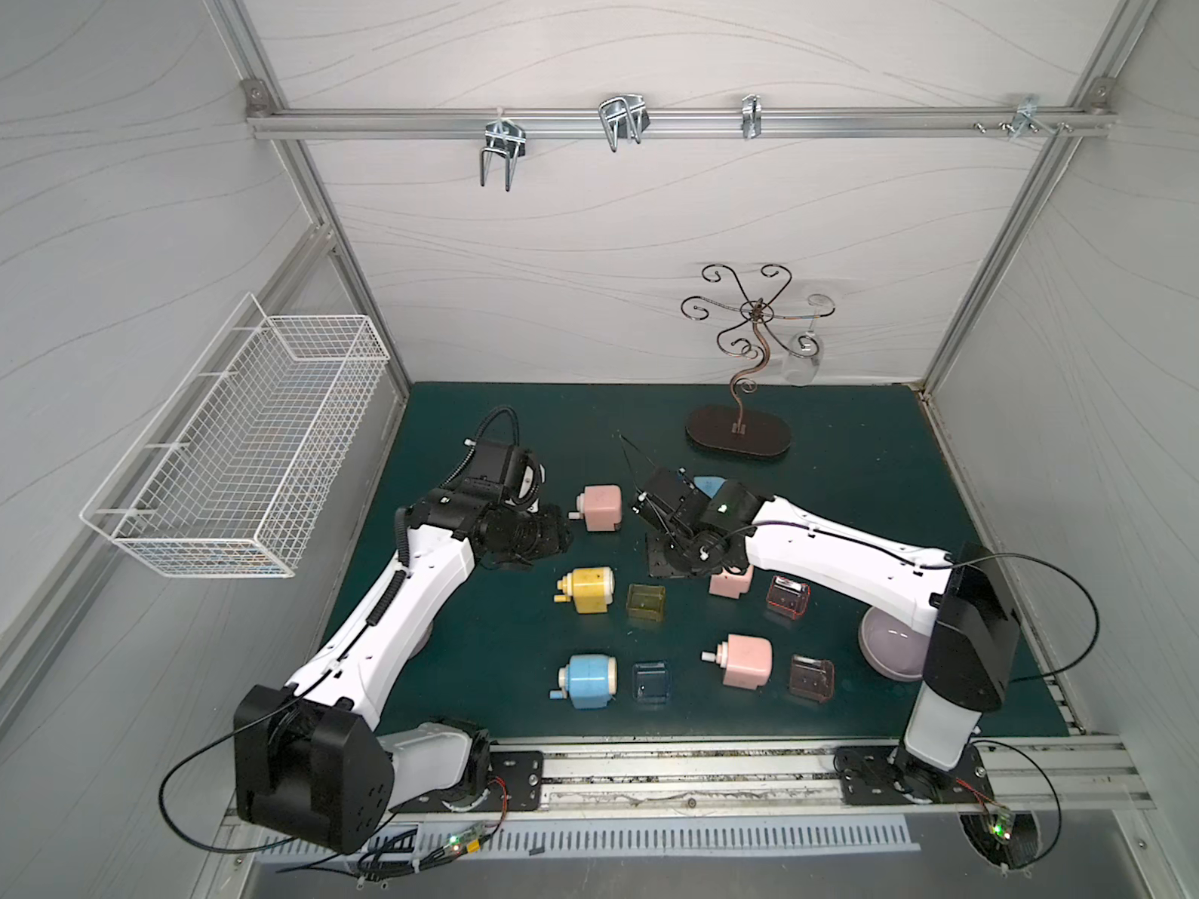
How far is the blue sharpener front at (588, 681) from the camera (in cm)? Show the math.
True size ≈ 8.4 cm
Edge pixels: (557, 681), (618, 681)
Size in the image = 618 - 557 = 61 px
Focal length ≈ 550 px
Distance = focal length × true size / size in the image = 550 × 8.4 / 61 = 75.7 cm
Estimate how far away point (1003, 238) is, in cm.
98.0
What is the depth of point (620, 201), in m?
0.94
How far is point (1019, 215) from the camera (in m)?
0.94
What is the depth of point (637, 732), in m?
0.79
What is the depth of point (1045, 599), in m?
0.93
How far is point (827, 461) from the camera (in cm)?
111.8
